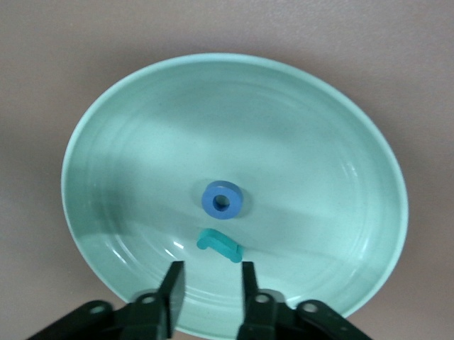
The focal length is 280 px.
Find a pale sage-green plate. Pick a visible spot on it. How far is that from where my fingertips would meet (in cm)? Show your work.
Where the fingertips would meet: at (211, 276), depth ≈ 16.4 cm
Pale sage-green plate: at (340, 142), depth ≈ 14.2 cm
Forward = object depth - fingertip depth = 14.2 - 16.4 = -2.2 cm
Right of the fingertips ≈ 6.8 cm
Down from the fingertips ≈ -7.8 cm
Total distance = sqrt(forward^2 + right^2 + down^2) = sqrt((-2.2)^2 + 6.8^2 + (-7.8)^2) = 10.6 cm
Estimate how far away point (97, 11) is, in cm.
14.0
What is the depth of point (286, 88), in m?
0.132
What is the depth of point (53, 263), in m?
0.228
